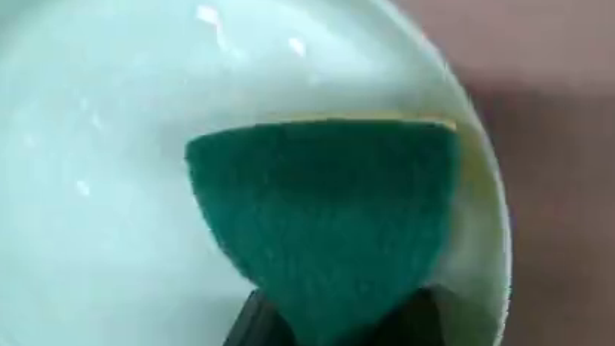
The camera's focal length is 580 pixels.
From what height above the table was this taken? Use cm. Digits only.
16.4
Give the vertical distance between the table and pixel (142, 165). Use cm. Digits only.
0.0
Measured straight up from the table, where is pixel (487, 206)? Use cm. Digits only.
1.7
